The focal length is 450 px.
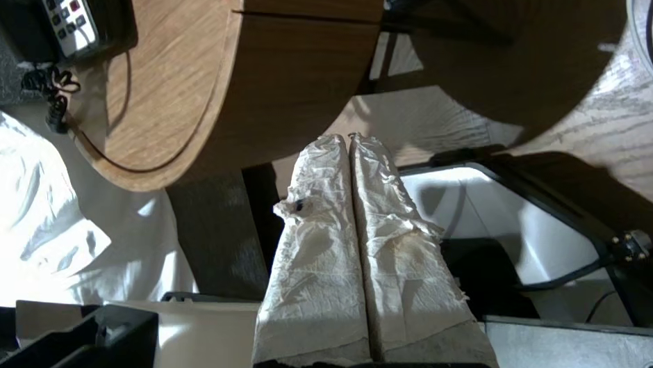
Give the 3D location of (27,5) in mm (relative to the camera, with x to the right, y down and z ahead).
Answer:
(-267, -159, 378)

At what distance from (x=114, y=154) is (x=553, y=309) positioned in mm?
527

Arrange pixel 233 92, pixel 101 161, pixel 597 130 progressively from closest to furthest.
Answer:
pixel 233 92 → pixel 101 161 → pixel 597 130

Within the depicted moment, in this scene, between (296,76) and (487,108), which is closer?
(296,76)

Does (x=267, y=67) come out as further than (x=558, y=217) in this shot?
No

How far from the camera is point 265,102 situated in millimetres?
340

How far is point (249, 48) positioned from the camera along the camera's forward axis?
0.964ft

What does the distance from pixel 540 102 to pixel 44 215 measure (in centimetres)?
86.4

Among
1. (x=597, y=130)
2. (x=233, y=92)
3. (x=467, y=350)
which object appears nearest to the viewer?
(x=467, y=350)

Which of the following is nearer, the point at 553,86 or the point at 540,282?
the point at 540,282

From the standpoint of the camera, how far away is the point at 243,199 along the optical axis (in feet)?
3.502

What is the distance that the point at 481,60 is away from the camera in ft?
2.626

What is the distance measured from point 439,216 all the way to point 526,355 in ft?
0.847

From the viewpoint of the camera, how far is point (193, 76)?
32.6 centimetres

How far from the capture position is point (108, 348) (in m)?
0.284

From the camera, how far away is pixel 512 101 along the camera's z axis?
0.787 m

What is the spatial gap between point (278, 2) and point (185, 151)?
13.7 cm

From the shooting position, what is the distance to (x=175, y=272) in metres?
0.912

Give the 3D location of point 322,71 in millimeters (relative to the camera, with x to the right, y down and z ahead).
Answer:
(-5, -92, 363)

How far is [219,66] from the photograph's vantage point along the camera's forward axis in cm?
30.5

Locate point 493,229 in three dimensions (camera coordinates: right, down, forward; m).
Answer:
(0.207, 0.058, 0.576)

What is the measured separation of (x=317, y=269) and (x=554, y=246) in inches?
20.83

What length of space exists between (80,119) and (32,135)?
1.201 feet
